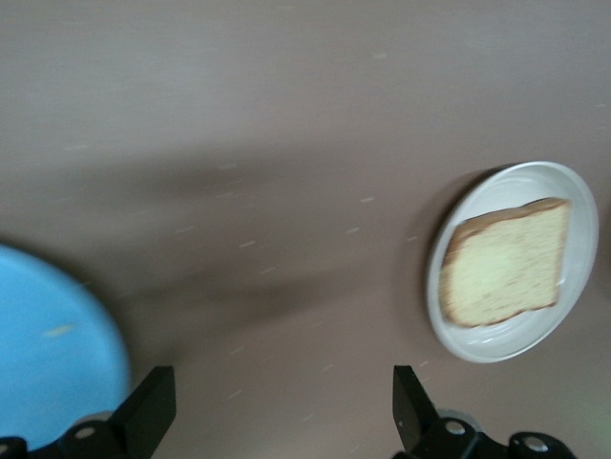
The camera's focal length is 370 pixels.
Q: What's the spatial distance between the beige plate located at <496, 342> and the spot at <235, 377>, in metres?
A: 0.27 m
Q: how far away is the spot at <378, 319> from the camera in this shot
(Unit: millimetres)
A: 343 mm
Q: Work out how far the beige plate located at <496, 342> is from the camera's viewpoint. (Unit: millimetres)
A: 379 mm
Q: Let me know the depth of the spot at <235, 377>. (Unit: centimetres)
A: 31 cm
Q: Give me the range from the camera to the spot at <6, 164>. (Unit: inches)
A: 9 in
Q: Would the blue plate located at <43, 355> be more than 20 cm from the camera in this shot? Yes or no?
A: yes
